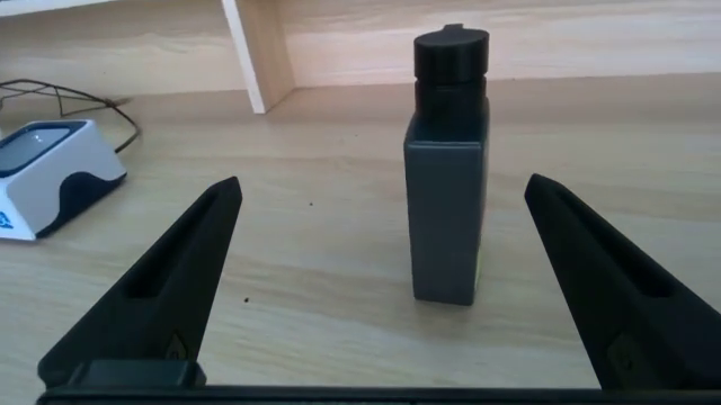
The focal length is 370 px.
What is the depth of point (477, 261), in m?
0.190
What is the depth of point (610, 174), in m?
0.292
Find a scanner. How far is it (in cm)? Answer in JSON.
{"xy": [51, 174], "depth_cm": 33.3}
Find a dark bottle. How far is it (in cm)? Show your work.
Position in the image: (447, 192)
Edge pixels: (405, 162), (487, 165)
Size in the image = √((487 − 405)² + (165 − 162)²) = 82 px
Real size ≈ 3.4 cm
Depth = focal length × real size / size in the image = 370 × 3.4 / 82 = 15.3 cm
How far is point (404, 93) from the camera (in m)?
0.484
